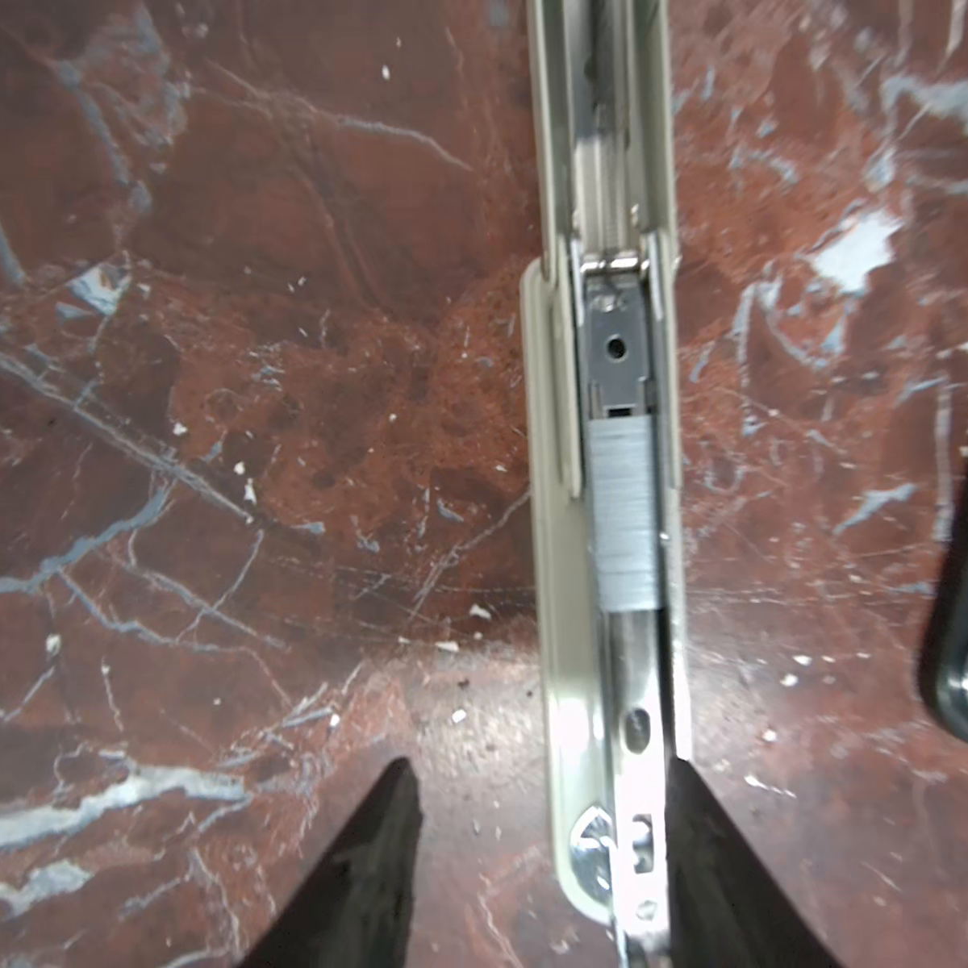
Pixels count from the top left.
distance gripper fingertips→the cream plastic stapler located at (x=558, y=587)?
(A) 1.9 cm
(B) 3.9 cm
(B) 3.9 cm

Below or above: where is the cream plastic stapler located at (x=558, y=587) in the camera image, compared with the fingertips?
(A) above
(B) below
(A) above

